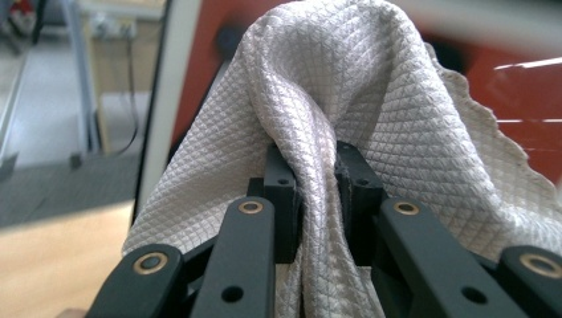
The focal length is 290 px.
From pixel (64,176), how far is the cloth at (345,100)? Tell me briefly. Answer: Approximately 153.9 cm.
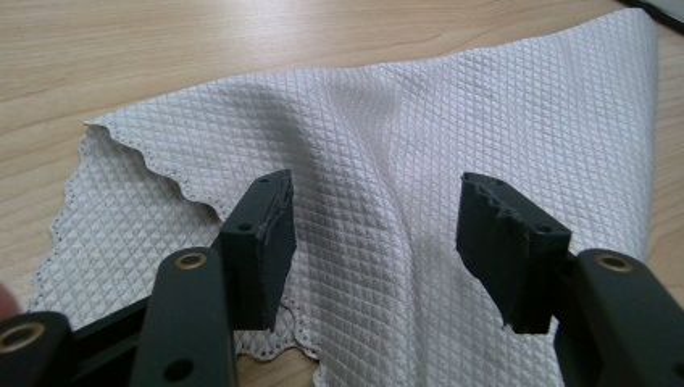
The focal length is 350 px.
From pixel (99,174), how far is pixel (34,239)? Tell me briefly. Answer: Approximately 2.4 cm.
